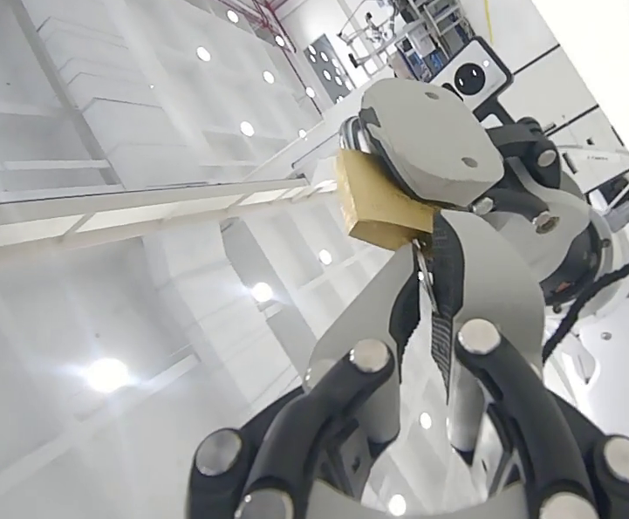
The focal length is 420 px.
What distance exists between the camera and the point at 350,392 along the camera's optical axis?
9.5cm

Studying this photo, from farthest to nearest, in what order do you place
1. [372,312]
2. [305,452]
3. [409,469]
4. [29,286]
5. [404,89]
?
[409,469] → [29,286] → [404,89] → [372,312] → [305,452]

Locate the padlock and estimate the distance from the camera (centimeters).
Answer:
[376,205], 14.3 centimeters

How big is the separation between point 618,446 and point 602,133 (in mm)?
2721

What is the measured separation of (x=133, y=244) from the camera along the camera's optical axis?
4.13 meters

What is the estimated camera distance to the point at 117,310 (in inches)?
150.01

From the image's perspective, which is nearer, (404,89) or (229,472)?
(229,472)

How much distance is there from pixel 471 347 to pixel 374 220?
6.1 centimetres

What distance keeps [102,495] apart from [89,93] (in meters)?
3.34

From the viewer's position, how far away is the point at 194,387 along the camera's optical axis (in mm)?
3972

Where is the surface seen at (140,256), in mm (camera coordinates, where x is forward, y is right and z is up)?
(4146, -1543, 43)

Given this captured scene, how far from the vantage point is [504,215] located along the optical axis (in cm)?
18.0

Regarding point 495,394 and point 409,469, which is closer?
point 495,394

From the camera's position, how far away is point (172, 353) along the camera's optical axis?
3976mm

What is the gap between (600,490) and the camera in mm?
71

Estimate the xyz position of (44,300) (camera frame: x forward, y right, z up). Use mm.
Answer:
(3403, -1932, -288)

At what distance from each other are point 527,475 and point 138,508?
12.263 feet

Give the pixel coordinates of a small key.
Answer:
(422,258)

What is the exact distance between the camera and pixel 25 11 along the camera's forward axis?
4218 millimetres
